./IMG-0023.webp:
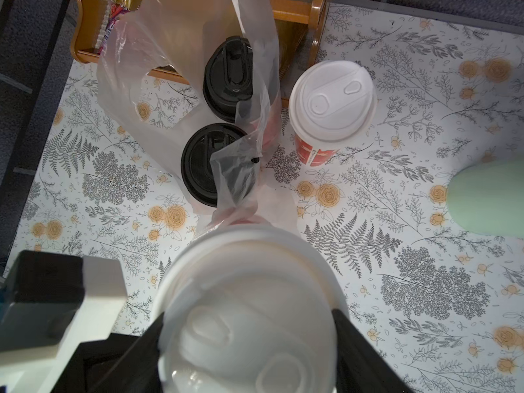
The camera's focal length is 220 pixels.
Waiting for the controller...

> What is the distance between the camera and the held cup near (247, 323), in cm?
7.9 cm
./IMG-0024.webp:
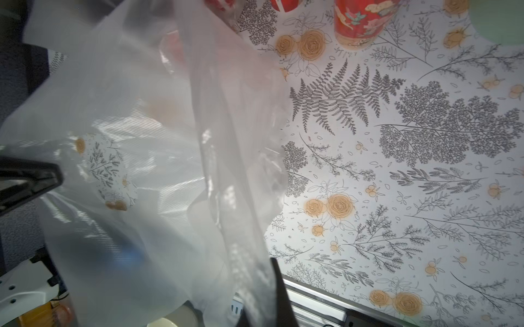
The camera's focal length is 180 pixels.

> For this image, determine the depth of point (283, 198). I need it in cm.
32.7 cm
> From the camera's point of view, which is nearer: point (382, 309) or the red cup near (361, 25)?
the red cup near (361, 25)
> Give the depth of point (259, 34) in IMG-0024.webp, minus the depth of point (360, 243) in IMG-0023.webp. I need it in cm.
-9.2 cm
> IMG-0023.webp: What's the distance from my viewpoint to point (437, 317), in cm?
37.1 cm
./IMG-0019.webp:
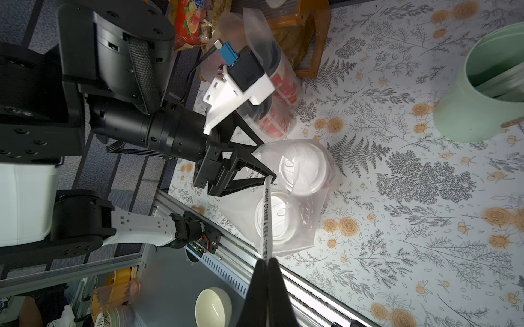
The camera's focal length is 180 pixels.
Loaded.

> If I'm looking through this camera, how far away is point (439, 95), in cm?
38.5 cm
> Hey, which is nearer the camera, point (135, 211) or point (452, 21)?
point (452, 21)
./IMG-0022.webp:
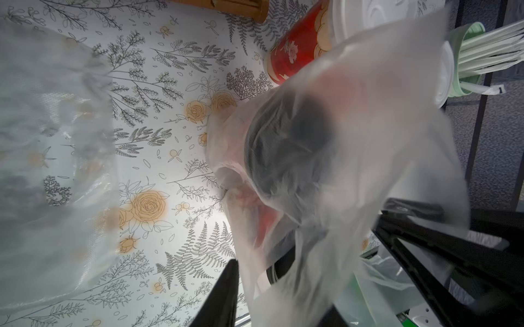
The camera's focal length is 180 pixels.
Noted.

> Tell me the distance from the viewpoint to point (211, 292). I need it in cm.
7.2 cm
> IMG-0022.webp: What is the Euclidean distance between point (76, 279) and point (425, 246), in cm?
37.6 cm
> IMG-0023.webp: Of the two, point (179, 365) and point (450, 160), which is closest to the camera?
point (179, 365)
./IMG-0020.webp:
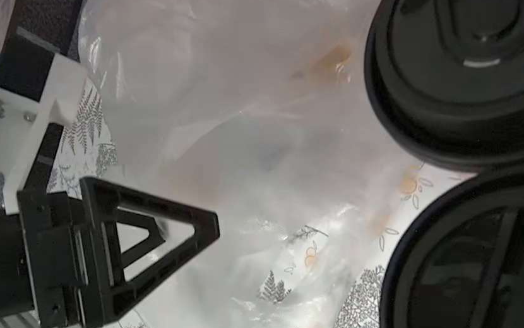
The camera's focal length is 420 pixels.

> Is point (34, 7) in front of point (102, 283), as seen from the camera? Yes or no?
no
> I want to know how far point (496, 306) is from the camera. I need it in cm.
11.9 cm
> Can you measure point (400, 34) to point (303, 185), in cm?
22.8 cm
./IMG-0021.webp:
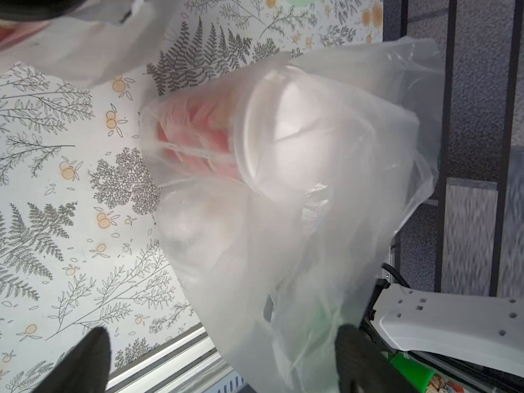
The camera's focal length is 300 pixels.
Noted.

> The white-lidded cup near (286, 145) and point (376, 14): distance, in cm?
54.0 cm
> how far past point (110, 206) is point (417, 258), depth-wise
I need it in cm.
46.1 cm
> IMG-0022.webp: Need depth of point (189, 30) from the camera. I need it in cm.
24.6 cm
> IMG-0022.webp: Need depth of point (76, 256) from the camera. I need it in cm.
23.1 cm
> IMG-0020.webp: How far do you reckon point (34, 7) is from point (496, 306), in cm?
75.3 cm
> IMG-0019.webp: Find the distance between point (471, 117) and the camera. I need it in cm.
28.6 cm
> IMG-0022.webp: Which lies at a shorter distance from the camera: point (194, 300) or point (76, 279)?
point (76, 279)
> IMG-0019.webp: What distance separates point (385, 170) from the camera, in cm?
41.2 cm
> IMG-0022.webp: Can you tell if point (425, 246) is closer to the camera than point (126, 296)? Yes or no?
yes
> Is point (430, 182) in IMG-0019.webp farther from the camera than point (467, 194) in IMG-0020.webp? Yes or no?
yes
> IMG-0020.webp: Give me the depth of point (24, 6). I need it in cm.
66.7 cm
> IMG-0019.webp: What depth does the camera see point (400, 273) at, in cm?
36.9 cm
